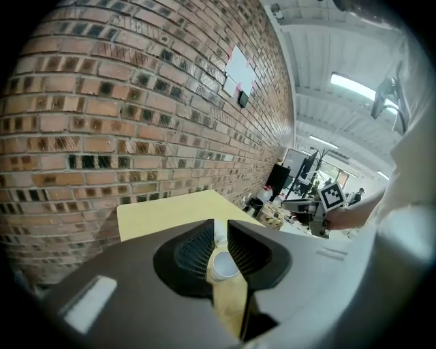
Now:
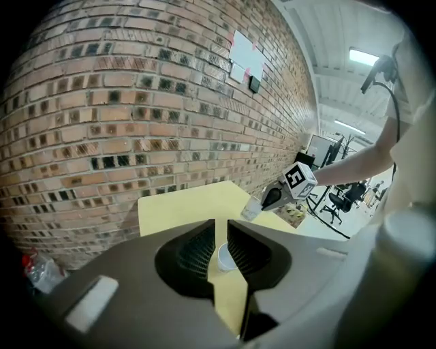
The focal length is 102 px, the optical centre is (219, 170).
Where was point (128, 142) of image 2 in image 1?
[112, 142]
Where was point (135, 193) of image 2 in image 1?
[114, 200]
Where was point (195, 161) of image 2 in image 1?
[181, 168]
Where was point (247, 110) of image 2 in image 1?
[234, 123]
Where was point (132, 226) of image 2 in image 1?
[109, 237]
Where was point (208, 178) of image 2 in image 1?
[192, 186]
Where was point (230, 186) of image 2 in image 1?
[214, 195]
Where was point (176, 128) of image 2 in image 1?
[165, 133]
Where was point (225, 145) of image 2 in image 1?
[211, 154]
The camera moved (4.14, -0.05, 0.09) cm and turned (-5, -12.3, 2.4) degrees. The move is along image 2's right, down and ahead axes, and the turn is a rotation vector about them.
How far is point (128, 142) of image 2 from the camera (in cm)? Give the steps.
In image 1: (112, 142)
Lens distortion: too large to triangulate
Estimated depth ≈ 30.8 cm
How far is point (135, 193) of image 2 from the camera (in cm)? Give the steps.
In image 1: (114, 200)
Lens distortion: too large to triangulate
Estimated depth ≈ 40.2 cm
